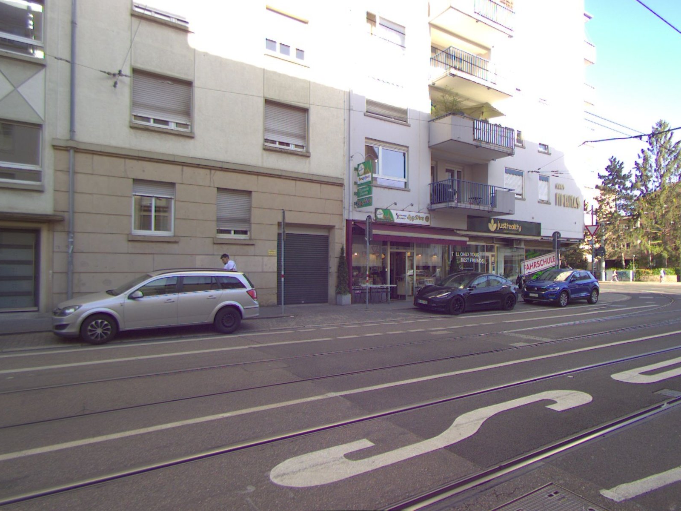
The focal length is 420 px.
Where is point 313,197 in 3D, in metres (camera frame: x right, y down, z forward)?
(-1.02, -2.11, 16.03)

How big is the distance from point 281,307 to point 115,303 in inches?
224

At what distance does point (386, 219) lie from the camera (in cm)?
1780

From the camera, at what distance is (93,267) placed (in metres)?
12.4

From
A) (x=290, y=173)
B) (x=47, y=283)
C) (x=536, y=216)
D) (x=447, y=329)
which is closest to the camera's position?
(x=447, y=329)

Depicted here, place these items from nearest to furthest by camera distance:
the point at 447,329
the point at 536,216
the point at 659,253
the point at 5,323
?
the point at 447,329 → the point at 5,323 → the point at 536,216 → the point at 659,253

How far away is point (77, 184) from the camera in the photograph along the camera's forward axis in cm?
1223

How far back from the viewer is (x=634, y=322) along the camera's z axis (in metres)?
10.5

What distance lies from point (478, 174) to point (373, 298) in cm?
897

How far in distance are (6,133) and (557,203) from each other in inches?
1014

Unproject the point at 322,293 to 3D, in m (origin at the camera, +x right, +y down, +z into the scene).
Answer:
(-0.68, 1.44, 16.60)

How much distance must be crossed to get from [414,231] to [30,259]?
42.6ft

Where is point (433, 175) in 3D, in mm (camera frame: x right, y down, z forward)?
(4667, -3861, 20911)

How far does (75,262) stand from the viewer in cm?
1219

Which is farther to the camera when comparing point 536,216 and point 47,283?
point 536,216

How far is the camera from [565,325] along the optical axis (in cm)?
1006

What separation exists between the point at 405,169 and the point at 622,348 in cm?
1261

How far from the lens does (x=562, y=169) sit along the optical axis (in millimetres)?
24624

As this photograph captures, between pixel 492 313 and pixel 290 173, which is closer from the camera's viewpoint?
pixel 492 313

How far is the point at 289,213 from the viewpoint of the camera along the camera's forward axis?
1552cm

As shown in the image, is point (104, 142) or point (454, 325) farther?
point (104, 142)

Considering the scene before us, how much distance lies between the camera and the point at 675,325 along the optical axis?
10.1 metres

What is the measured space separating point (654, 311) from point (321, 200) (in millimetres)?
11923
